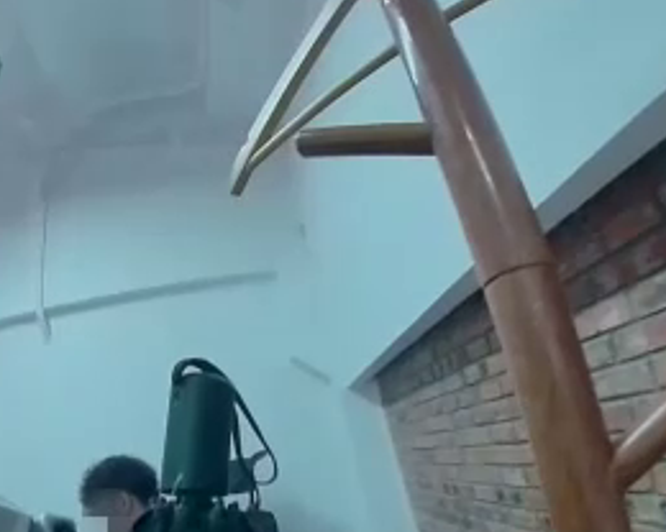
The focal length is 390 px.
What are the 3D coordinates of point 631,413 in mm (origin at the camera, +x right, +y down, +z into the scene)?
(482, 222, 476)

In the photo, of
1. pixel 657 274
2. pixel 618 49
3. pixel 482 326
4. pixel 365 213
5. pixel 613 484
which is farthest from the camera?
pixel 365 213

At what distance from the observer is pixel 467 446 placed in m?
1.014

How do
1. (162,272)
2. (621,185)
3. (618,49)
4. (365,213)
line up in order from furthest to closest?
1. (162,272)
2. (365,213)
3. (621,185)
4. (618,49)

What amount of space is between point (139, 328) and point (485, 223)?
2079mm

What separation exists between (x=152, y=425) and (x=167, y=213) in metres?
1.153

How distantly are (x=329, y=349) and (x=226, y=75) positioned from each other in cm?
164.2

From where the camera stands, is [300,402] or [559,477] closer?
[559,477]

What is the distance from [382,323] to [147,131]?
2080 millimetres

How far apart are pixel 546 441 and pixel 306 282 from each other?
2.042m

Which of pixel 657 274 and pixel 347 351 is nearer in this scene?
pixel 657 274

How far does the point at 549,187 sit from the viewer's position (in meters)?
0.493

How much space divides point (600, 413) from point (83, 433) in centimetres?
215.2

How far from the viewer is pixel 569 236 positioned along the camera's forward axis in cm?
61.7

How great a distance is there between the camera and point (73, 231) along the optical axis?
212.8cm

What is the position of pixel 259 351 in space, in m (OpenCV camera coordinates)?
(-0.374, 0.419, 1.937)

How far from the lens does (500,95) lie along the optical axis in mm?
577

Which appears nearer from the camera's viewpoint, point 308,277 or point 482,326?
point 482,326

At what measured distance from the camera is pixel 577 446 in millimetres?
112

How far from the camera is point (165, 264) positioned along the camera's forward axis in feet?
6.874

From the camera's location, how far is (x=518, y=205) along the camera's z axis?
15.4 cm

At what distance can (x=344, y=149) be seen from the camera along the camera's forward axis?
0.221 metres

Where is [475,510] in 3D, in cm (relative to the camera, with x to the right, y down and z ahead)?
(42.1, 75.0, 97.7)
